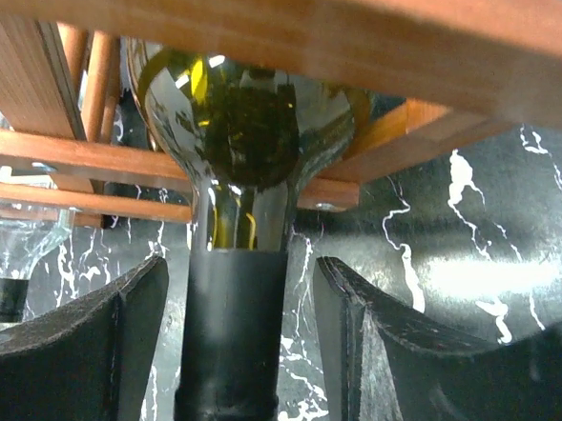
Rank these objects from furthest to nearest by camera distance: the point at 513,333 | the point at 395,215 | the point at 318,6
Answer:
the point at 395,215 > the point at 513,333 > the point at 318,6

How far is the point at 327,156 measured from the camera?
4.63 inches

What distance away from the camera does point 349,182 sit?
0.160 metres

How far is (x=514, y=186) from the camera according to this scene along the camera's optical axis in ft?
0.708

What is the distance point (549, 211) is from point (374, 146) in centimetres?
13.9

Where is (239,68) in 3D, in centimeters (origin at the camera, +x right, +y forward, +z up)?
(-1.0, 9.8, 3.4)

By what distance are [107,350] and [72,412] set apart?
0.018 meters

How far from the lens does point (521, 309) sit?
204mm

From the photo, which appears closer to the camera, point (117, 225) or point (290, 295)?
point (290, 295)

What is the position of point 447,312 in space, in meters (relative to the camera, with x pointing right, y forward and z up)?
(0.086, 0.218, -0.053)

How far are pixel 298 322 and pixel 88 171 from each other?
0.516ft

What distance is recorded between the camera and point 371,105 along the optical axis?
0.389ft

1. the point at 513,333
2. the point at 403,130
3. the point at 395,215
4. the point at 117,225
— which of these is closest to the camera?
the point at 403,130

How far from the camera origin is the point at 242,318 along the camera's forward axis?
0.110 metres

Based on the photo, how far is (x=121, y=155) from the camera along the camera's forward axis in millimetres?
137

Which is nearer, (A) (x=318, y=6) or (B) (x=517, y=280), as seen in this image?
(A) (x=318, y=6)

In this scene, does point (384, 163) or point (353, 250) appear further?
point (353, 250)

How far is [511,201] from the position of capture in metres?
0.215

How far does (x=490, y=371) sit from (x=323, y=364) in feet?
0.287

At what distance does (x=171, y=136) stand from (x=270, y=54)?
5.7 centimetres

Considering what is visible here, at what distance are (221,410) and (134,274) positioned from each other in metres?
0.044

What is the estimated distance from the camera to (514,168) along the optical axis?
0.217 m

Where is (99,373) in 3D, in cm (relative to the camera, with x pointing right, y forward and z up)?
(-3.7, 8.3, -3.4)
